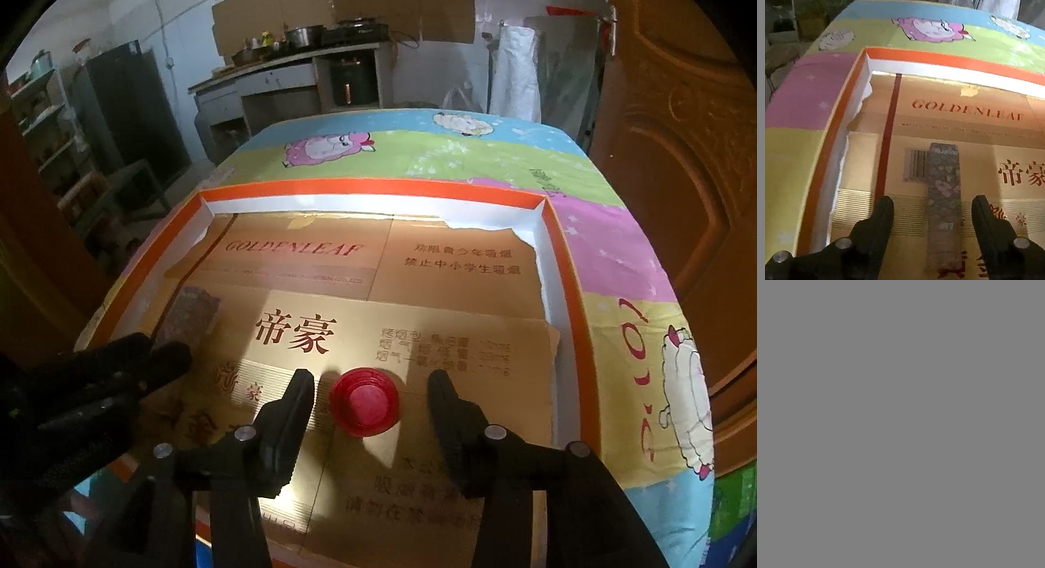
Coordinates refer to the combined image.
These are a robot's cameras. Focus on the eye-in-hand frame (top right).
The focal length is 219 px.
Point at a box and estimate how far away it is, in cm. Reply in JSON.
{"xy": [943, 202], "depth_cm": 12.5}
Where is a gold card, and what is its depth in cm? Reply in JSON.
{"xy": [1022, 145], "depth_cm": 18.8}
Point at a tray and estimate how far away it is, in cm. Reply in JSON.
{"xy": [819, 181], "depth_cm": 11.7}
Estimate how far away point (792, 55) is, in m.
0.863
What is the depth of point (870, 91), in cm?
20.1
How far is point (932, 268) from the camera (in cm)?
11.8
